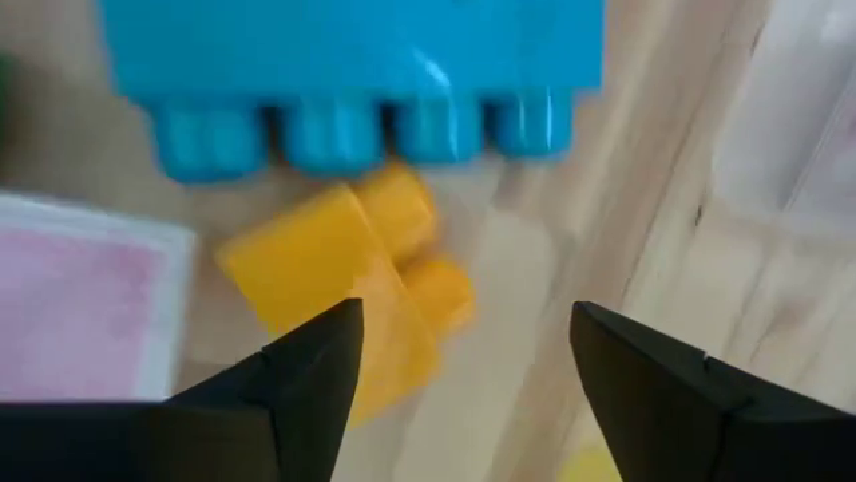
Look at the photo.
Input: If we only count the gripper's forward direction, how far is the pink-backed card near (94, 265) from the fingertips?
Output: Estimated 0.007 m.
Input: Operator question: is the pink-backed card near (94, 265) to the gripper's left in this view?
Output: Yes.
